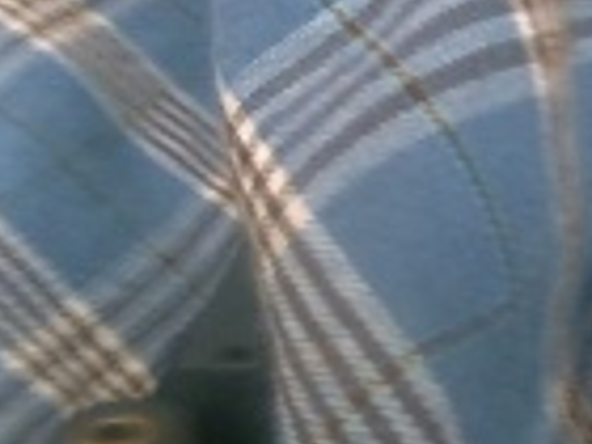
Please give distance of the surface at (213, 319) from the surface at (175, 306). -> 1.7 centimeters.
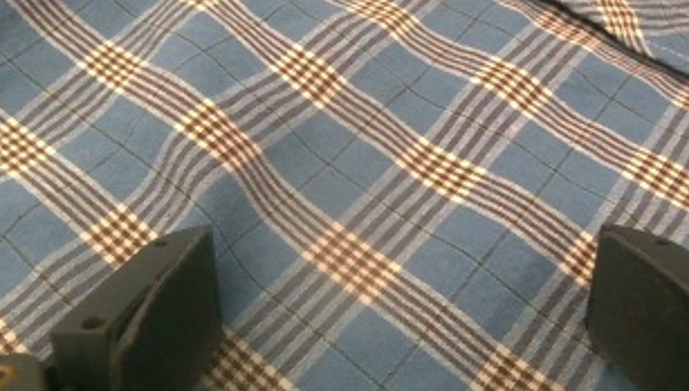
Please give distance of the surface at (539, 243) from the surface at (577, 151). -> 4.1 centimeters.
